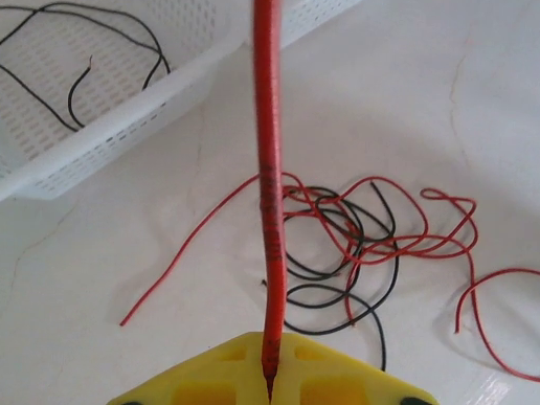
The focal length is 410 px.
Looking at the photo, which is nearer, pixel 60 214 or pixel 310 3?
pixel 310 3

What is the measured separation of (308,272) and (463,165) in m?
0.186

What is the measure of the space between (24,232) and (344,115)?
320mm

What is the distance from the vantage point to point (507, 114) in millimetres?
420

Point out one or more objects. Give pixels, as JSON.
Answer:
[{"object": "red cable", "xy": [267, 110]}]

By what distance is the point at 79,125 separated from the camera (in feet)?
1.281

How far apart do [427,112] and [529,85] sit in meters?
0.119

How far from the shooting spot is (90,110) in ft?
1.310

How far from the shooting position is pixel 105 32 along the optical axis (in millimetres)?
431

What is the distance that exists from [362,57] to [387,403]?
1.399ft

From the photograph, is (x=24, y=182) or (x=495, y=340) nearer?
(x=24, y=182)

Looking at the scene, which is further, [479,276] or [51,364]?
[479,276]

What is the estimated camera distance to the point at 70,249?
0.360 metres

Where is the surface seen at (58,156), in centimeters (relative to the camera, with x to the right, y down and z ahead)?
(-14.4, -3.1, 27.6)

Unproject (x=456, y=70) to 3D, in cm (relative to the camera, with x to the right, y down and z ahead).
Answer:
(19.8, -14.0, 43.6)

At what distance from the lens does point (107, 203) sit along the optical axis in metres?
0.375

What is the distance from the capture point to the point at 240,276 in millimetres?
356

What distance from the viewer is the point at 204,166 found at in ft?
1.280
